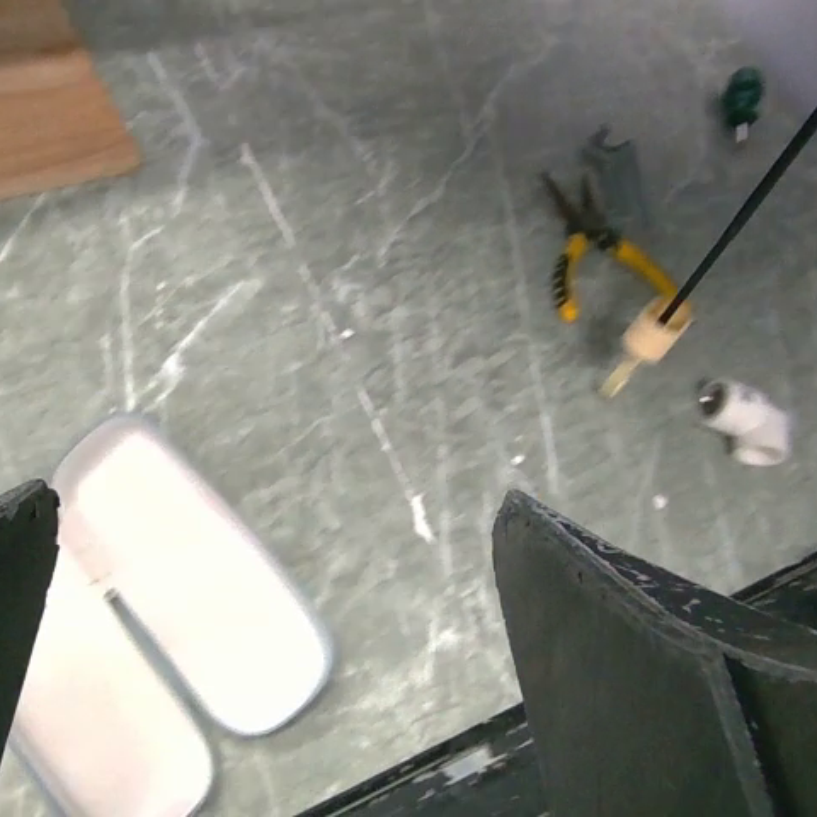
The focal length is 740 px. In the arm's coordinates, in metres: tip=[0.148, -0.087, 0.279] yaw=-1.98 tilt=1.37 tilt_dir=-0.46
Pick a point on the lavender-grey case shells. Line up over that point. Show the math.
Lavender-grey case shells: pixel (167, 596)
Going straight down, the gripper lands at: (167, 676)
Gap right in the image: about -0.005 m
Gap up in the image: about 0.041 m
Image right, in the arm's axes = (cos(yaw), sin(yaw)) = (cos(-1.98), sin(-1.98)) = (-0.398, -0.917)
Image up, in the arm's axes = (-sin(yaw), cos(yaw)) = (0.917, -0.398)
Move = gap right * image right + gap up * image up = -0.005 * (-0.398, -0.917) + 0.041 * (0.917, -0.398) = (0.040, -0.012) m
Goal = tip + move = (0.148, -0.087) + (0.040, -0.012) = (0.188, -0.099) m
Distance to move = sqrt(0.040^2 + (-0.012)^2) = 0.042 m
Lined up to begin with (within 0.02 m)? 0.042 >= 0.02, so no
